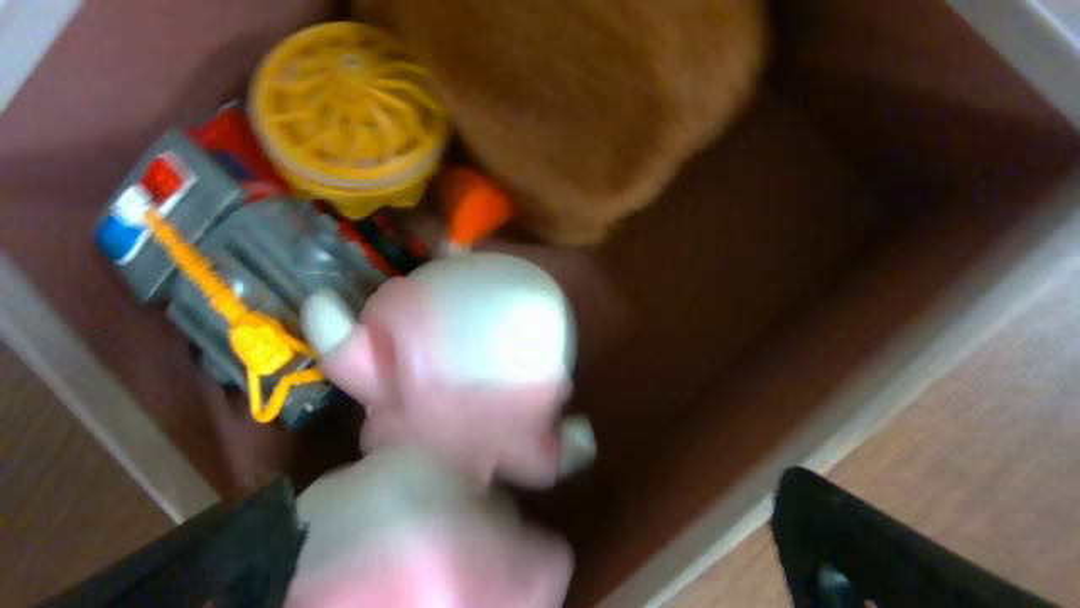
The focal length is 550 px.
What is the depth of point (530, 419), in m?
0.150
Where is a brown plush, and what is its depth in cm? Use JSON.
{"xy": [594, 85], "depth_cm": 13.0}
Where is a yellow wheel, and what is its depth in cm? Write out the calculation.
Location: (350, 124)
Endpoints: (260, 67), (437, 162)
Size in the image = √((437 − 260)² + (162 − 67)²) = 201 px
Physical size ≈ 5.3 cm
Depth = focal length × physical size ÷ size in the image = 550 × 5.3 ÷ 201 = 14.5 cm
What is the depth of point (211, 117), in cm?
16.8
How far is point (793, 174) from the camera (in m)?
0.186
